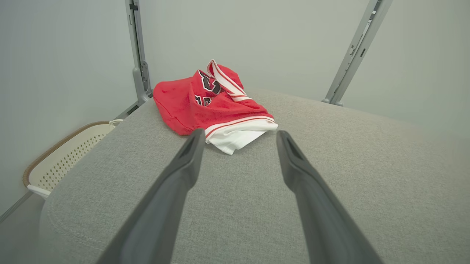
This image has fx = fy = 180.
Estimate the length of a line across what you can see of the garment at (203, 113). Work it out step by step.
Physical span: about 16.6 cm
Endpoints: (174, 130), (244, 91)
Apparent span = sqrt((244 - 174)^2 + (130 - 91)^2) = 80 px
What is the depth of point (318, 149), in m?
0.347
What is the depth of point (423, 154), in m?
0.385
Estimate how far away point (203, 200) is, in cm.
24.5
